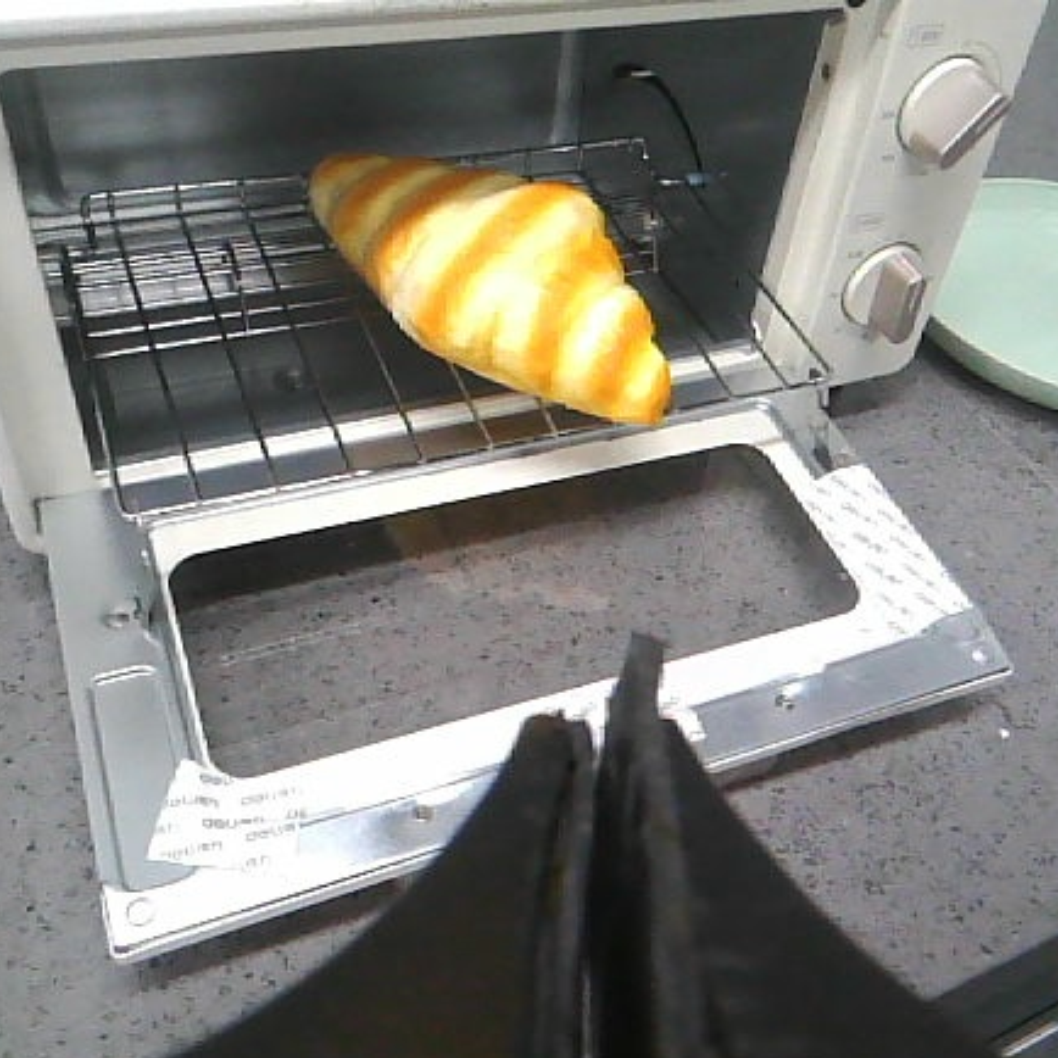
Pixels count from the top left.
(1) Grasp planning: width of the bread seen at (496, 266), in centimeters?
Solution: 6.5 cm.
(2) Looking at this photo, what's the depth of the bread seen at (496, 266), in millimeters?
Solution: 384 mm.
